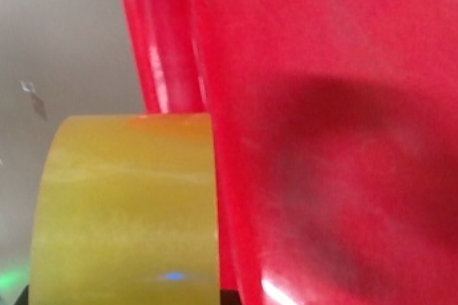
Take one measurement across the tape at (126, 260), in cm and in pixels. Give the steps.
Physical size ≈ 4.7 cm
Opposite edges: (31, 279), (218, 279)
Apparent size = 218 − 31 = 187 px
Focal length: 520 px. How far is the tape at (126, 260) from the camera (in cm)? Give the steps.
Distance from the camera = focal length × physical size ÷ apparent size = 520 × 4.7 ÷ 187 = 13.1 cm
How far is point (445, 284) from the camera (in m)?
0.217
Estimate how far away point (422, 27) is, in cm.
18.7
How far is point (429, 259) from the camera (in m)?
0.219
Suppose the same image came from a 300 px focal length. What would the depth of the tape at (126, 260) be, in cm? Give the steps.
Distance from the camera = focal length × physical size ÷ apparent size = 300 × 4.7 ÷ 187 = 7.5 cm
